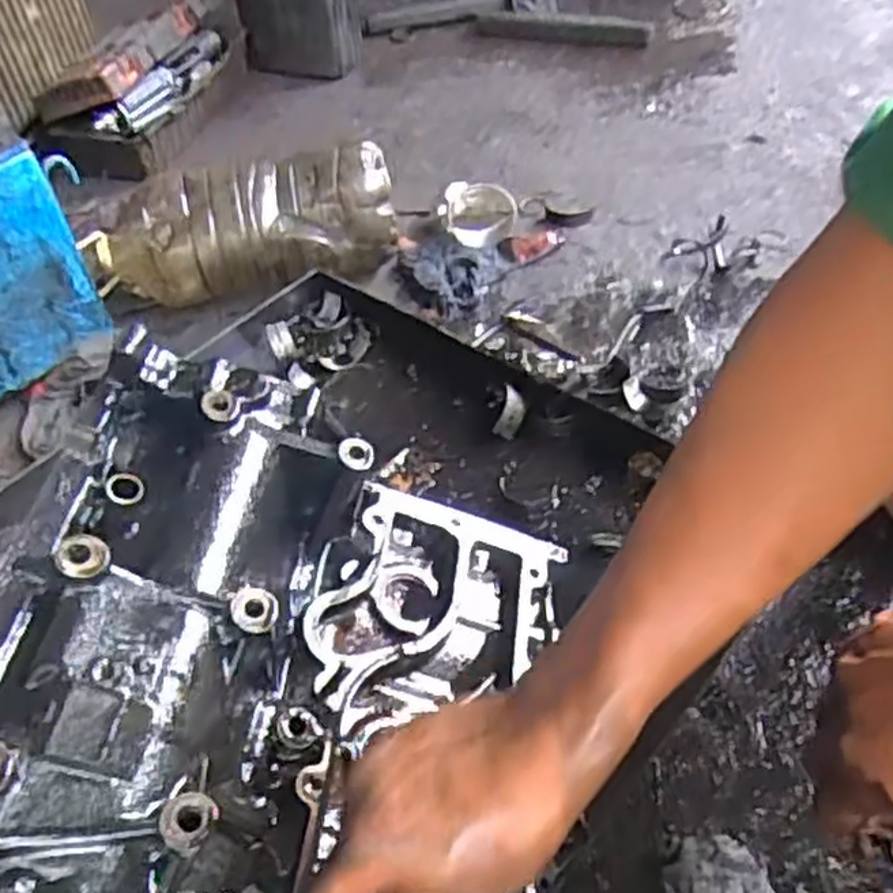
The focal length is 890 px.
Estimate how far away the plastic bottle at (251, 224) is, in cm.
117.7
